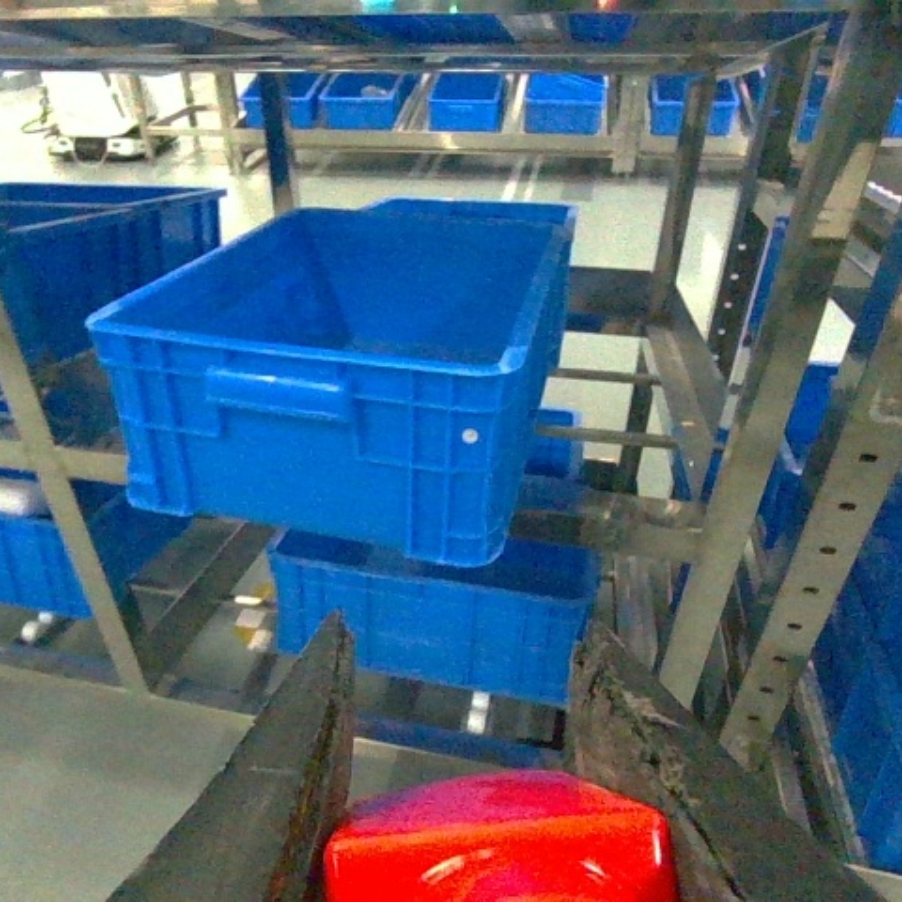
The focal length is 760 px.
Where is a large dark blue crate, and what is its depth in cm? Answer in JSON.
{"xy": [2, 559], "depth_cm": 112.8}
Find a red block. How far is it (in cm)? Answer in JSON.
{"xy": [517, 835], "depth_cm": 6.6}
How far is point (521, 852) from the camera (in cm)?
6.5
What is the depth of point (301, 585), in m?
1.009
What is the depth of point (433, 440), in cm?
52.9
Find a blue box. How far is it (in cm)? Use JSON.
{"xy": [312, 380], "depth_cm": 51.7}
